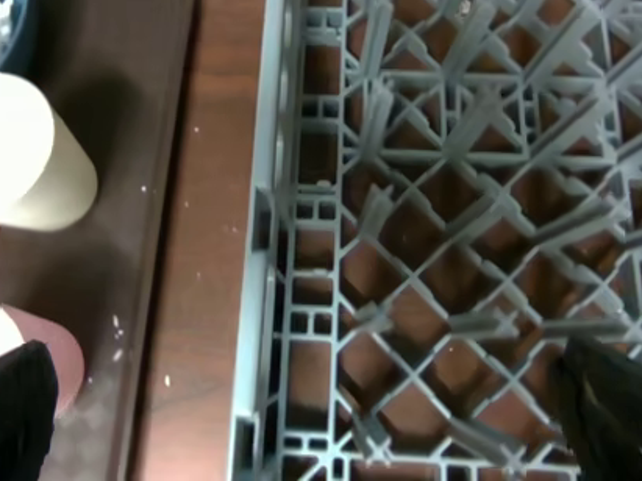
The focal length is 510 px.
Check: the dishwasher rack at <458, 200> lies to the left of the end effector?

no

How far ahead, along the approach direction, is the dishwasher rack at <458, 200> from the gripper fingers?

around 0.218 metres

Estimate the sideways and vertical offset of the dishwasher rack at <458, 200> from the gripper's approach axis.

right by 0.100 metres, then down by 0.063 metres

